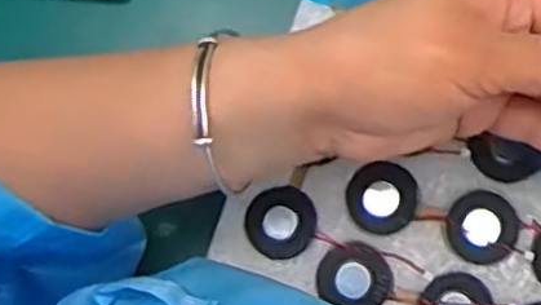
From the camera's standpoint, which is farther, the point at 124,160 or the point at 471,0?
the point at 124,160

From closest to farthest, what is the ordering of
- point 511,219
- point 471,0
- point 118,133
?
1. point 471,0
2. point 118,133
3. point 511,219

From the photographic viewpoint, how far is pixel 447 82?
0.258 meters

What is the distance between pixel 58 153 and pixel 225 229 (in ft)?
0.324

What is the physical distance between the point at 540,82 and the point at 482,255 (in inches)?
4.77

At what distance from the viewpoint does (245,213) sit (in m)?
0.382

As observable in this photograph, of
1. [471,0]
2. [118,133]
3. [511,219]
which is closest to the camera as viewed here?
[471,0]

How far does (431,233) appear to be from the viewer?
0.360 meters

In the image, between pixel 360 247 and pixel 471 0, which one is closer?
pixel 471 0

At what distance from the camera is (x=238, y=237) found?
382 millimetres

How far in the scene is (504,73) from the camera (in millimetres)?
257

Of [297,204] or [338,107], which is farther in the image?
[297,204]

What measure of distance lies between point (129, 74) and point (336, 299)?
141 millimetres

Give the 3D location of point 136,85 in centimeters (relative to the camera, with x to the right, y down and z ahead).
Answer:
(-5.1, -2.6, 30.9)

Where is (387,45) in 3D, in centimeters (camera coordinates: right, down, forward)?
(3.9, -3.5, 25.4)

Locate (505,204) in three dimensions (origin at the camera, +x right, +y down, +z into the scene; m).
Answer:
(0.109, 0.024, 0.355)

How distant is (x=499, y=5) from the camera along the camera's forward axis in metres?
0.269

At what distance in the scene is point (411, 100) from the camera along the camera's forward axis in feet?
0.858

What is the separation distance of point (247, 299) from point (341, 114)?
0.274 feet

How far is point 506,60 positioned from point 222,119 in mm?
102

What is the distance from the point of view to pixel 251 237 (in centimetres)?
38.0

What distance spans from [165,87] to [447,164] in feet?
0.458

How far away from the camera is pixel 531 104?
0.984 feet
